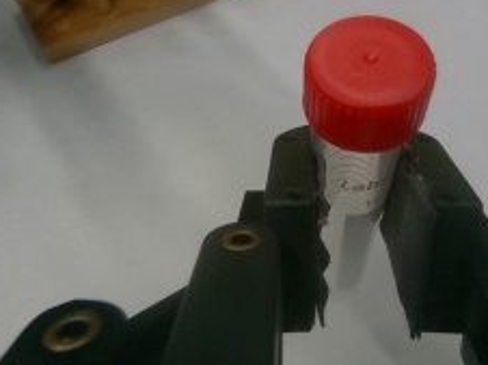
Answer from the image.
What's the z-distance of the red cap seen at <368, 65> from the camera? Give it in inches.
3.0 inches
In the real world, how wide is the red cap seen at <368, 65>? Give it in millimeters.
20 millimeters
